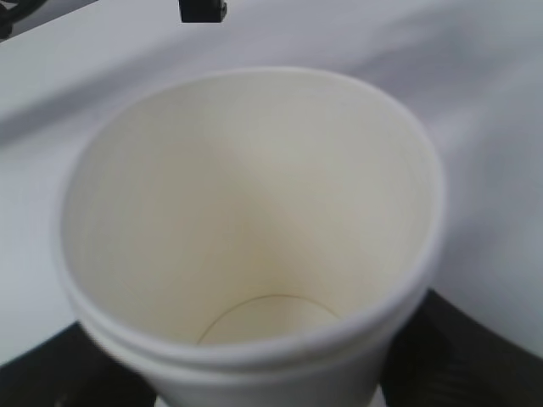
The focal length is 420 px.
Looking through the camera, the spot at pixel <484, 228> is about 8.0 in away.
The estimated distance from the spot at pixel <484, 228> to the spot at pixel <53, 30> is 25.6 in.
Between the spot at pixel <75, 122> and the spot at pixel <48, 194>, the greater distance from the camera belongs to the spot at pixel <75, 122>.
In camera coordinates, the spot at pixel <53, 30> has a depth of 24.4 in.
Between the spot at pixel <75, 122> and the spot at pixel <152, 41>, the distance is 6.0 in.
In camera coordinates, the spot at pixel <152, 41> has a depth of 19.3 in.
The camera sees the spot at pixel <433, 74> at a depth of 11.9 in.
